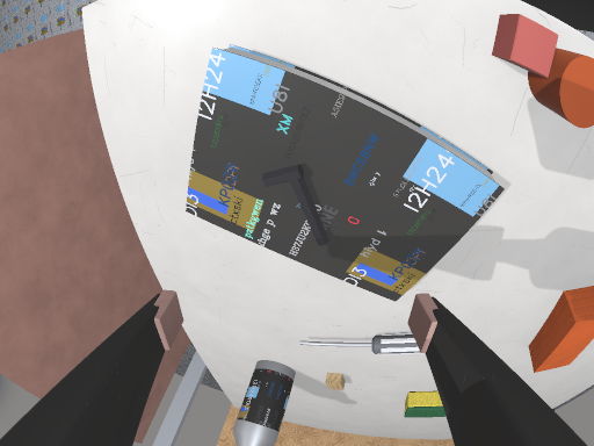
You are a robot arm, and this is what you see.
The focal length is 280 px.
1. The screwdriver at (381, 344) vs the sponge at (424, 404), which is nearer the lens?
screwdriver
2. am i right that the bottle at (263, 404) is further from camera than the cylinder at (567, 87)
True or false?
True
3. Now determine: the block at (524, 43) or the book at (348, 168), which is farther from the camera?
book
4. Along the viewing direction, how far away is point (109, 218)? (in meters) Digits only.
0.490
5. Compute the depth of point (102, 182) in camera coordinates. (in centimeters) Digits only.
45.4
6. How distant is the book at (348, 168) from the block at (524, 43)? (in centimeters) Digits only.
11.3
